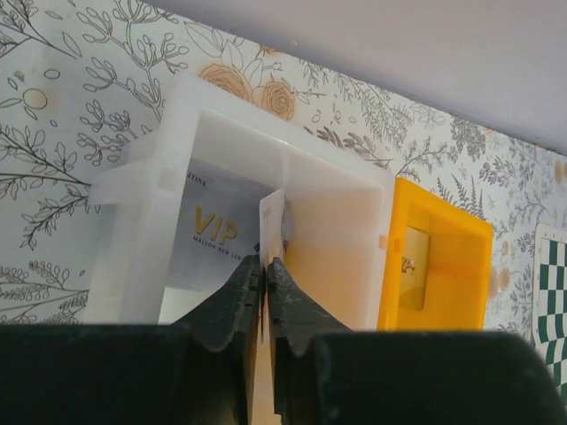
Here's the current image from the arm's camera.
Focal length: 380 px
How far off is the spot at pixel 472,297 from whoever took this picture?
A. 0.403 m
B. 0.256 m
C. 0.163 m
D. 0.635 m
B. 0.256 m

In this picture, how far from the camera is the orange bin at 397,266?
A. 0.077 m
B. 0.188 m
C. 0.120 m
B. 0.188 m

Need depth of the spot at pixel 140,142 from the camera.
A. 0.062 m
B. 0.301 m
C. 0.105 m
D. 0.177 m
D. 0.177 m

